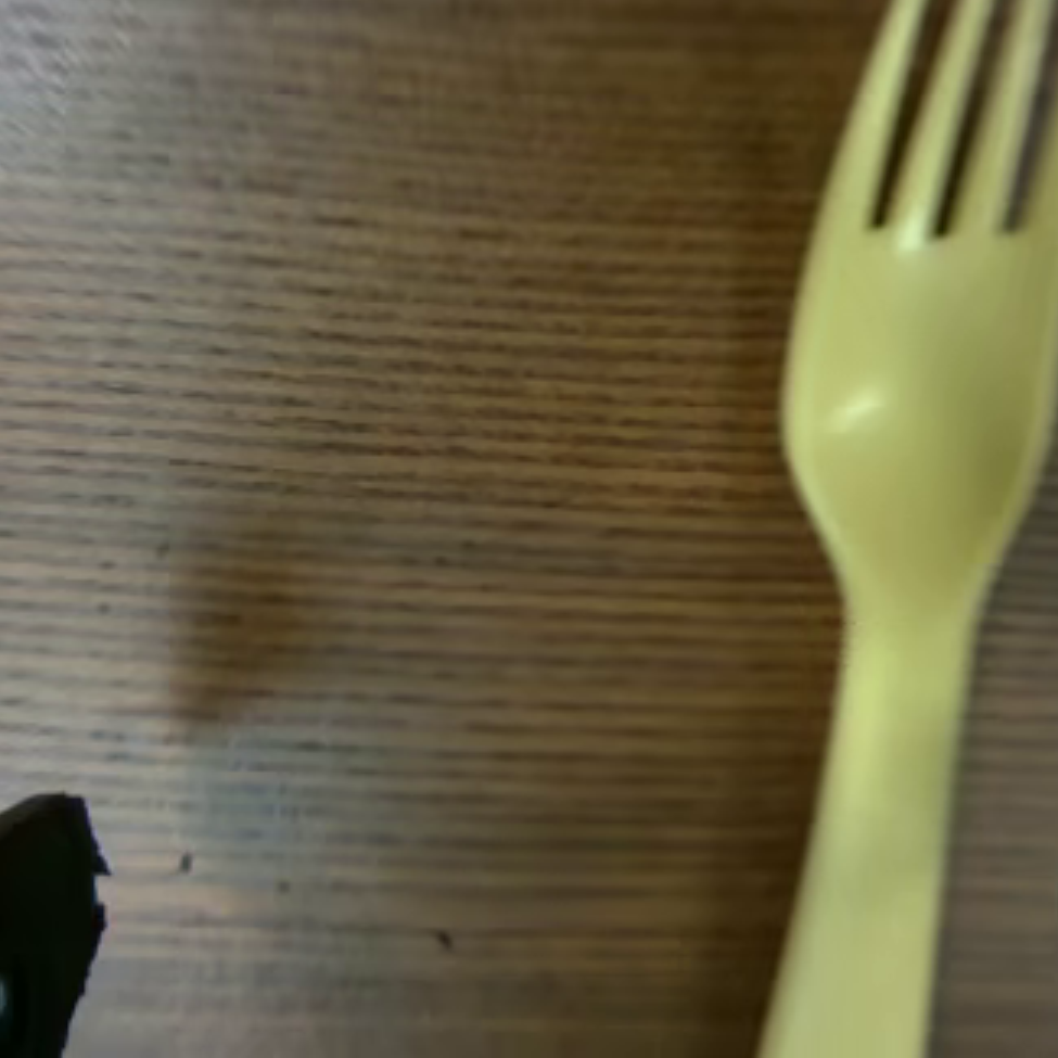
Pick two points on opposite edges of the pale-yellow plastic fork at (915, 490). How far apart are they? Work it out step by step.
Actual span ≈ 2.4 cm
Opposite edges: (791, 469), (1022, 509)
Span in pixels = √((1022 - 791)² + (509 - 469)²) = 234 px
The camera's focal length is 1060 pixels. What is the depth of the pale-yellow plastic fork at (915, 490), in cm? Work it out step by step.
Depth = focal length · actual span / span in pixels = 1060 · 2.4 / 234 = 10.9 cm
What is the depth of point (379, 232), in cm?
9.9
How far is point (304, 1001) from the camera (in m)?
0.124
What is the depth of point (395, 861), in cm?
11.9
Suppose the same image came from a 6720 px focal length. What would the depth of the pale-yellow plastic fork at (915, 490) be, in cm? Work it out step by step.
Depth = focal length · actual span / span in pixels = 6720 · 2.4 / 234 = 68.9 cm
